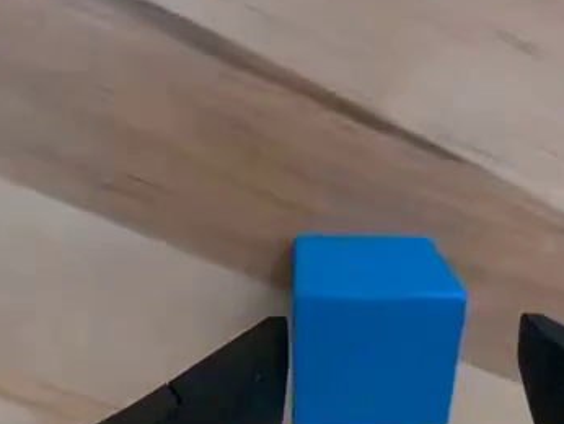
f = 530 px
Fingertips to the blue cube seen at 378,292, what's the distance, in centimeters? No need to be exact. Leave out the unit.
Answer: 2
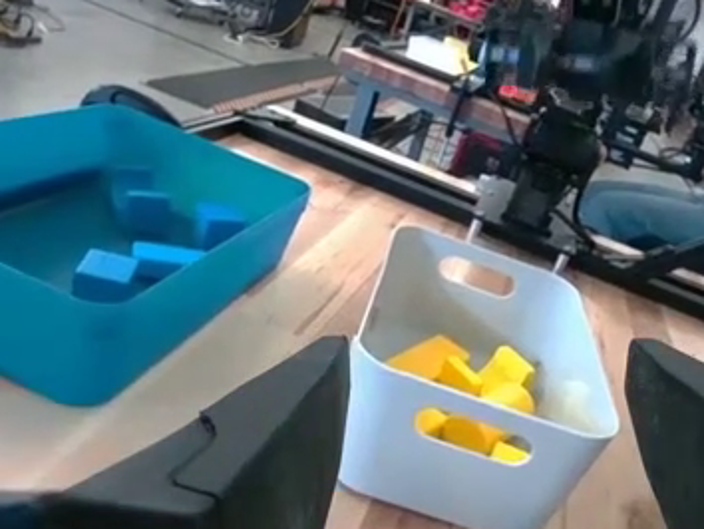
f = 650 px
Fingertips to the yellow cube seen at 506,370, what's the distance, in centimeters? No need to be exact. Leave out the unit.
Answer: 34
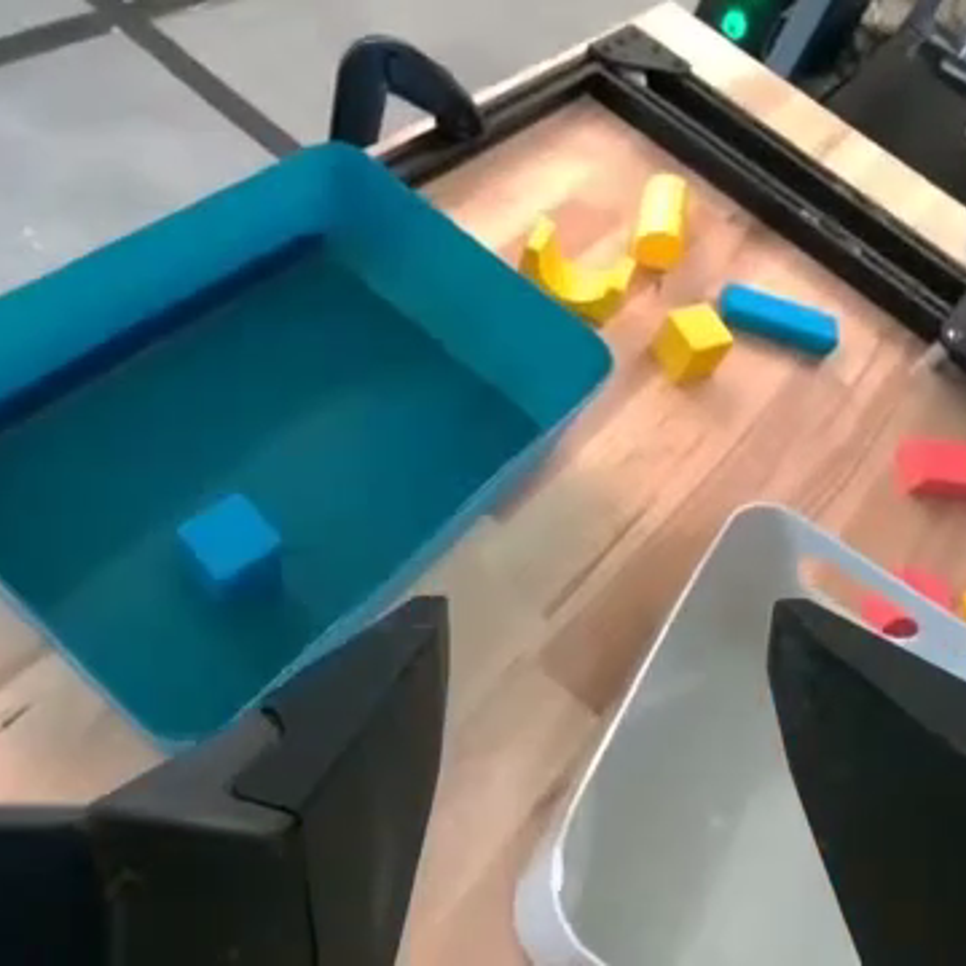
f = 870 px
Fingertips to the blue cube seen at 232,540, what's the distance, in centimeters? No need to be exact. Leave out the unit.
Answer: 26
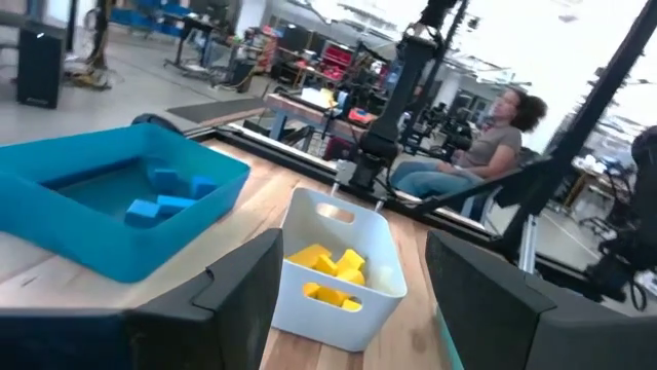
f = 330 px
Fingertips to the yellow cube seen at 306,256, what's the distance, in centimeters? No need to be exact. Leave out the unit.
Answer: 33
